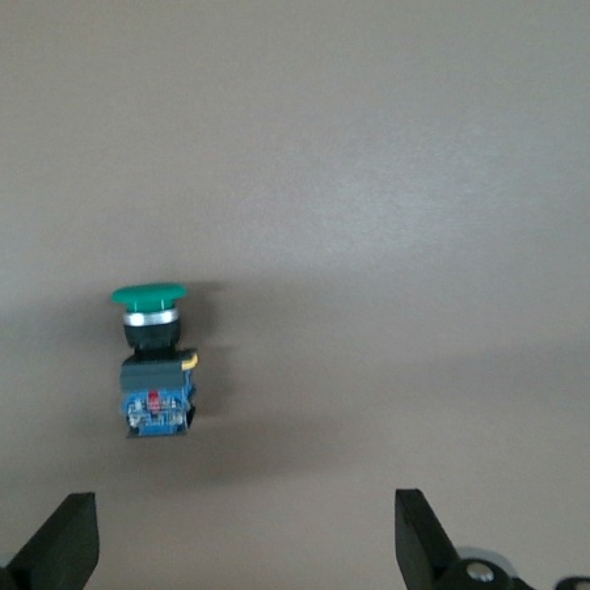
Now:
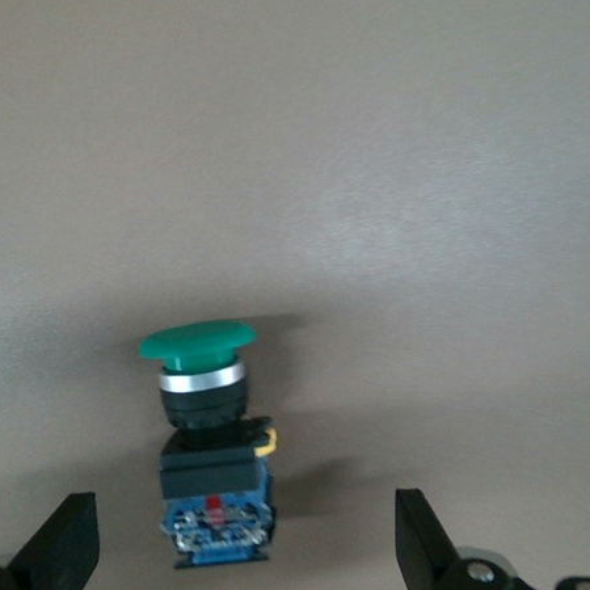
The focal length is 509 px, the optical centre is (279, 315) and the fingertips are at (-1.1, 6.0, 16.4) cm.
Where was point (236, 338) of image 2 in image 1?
[174, 293]
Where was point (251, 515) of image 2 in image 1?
[177, 406]
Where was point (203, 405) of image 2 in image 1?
[150, 334]
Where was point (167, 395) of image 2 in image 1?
[127, 327]
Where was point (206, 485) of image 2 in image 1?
[149, 385]
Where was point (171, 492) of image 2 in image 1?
[126, 388]
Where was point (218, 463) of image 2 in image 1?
[158, 372]
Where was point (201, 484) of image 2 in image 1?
[146, 384]
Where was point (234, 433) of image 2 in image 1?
[169, 354]
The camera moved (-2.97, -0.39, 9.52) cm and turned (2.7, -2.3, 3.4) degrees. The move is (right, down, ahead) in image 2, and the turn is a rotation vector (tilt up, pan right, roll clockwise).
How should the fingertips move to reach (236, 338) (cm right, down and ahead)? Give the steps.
Same point in image 1: (174, 293)
Lens distortion: small
With the camera's turn undone = (174, 293) rotated by (-2.7, 2.3, -3.4) degrees = (195, 323)
Parallax in x = 195 - 236 = -41 px
Pixels from centre = 195 - 279 = -84 px
Depth = (focal length * move right - pixels from centre * move ahead) / parallax = (509 * (-2.97) - (-84) * 9.52) / (-41) = (-1511.73 - (-799.68)) / (-41) = -712.05 / (-41) = 17.4 cm
Right of the camera = (x - centre x) * depth / focal length = (236 - 279) * 17.4 / 509 = -1.5 cm
Down from the camera = (y - centre y) * depth / focal length = (338 - 315) * 17.4 / 509 = 0.8 cm
Offset = (right, down, depth) - fingertips = (-1.5, 0.8, 17.4) - (-1.1, 6.0, 16.4) = (-0.4, -5.2, 1.0) cm
Would closing now pinch that exact spot? no
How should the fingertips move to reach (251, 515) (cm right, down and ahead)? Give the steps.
Same point in image 1: (177, 406)
Lens distortion: small
With the camera's turn undone = (177, 406) rotated by (-2.7, 2.3, -3.4) degrees = (203, 436)
Parallax in y = 436 - 515 = -79 px
Pixels from centre = 436 - 315 = 121 px
Depth = (focal length * move down - pixels from centre * move ahead) / parallax = (509 * (-0.39) - 121 * 9.52) / (-79) = (-198.51 - 1151.92) / (-79) = -1350.43 / (-79) = 17.1 cm
Right of the camera = (x - centre x) * depth / focal length = (251 - 279) * 17.1 / 509 = -0.9 cm
Down from the camera = (y - centre y) * depth / focal length = (515 - 315) * 17.1 / 509 = 6.7 cm
Offset = (right, down, depth) - fingertips = (-0.9, 6.7, 17.1) - (-1.1, 6.0, 16.4) = (0.2, 0.7, 0.7) cm
Would closing now pinch that exact spot? maybe
